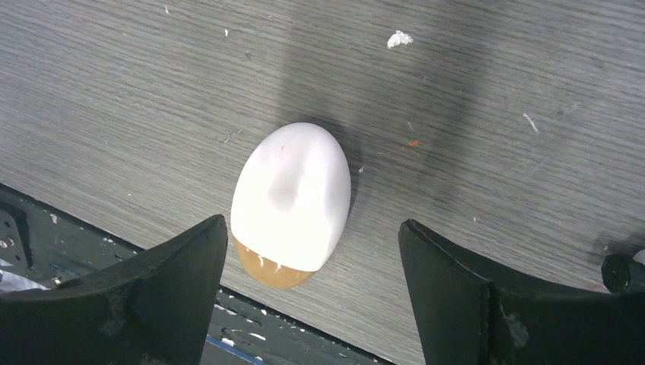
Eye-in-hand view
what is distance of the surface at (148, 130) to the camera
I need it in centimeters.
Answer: About 20.1 cm.
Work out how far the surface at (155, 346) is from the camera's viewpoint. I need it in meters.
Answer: About 0.085 m.
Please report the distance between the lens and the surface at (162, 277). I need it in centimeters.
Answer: About 8.8 cm.
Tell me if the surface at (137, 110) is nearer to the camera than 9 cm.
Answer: No.
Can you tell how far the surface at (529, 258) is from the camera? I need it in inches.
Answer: About 6.4 in.
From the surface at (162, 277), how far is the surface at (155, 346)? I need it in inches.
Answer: About 0.7 in.
